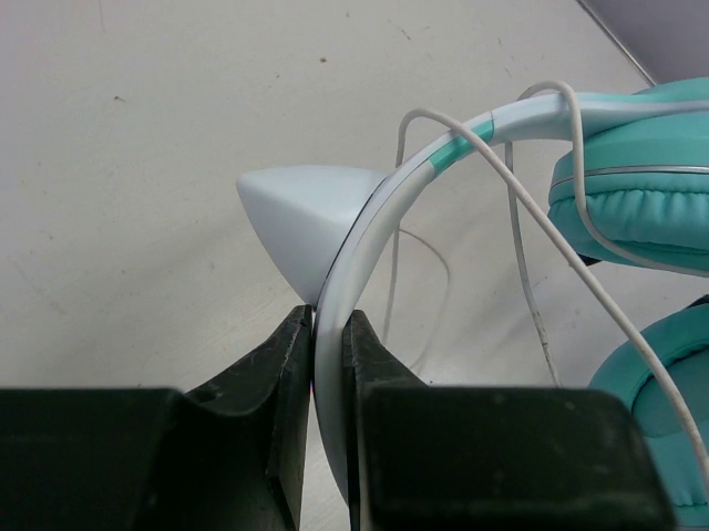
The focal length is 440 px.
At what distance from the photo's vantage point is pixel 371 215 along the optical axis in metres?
0.128

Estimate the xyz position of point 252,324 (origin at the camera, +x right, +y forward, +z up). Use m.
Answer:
(-0.080, 0.370, -0.047)

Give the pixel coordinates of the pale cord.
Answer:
[554, 238]

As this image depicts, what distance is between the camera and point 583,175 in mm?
134

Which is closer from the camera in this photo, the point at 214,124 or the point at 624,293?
the point at 214,124

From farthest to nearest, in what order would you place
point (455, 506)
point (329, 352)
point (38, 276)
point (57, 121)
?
point (57, 121)
point (38, 276)
point (329, 352)
point (455, 506)

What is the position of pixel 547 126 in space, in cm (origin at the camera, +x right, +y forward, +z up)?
(6.2, 13.4, 4.4)

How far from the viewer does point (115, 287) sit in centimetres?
35.1

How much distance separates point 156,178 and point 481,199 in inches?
12.69

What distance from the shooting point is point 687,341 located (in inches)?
6.29

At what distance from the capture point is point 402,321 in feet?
1.327

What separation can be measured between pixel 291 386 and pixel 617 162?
117mm

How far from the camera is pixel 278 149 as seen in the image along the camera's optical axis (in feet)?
1.380

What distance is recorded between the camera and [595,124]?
13.5cm

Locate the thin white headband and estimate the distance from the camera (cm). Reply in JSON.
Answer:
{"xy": [371, 217], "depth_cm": 12.8}

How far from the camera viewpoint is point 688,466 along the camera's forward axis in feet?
0.474

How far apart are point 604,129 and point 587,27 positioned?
0.585 m

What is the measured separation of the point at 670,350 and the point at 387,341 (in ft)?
0.821

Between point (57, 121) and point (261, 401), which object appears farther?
point (57, 121)
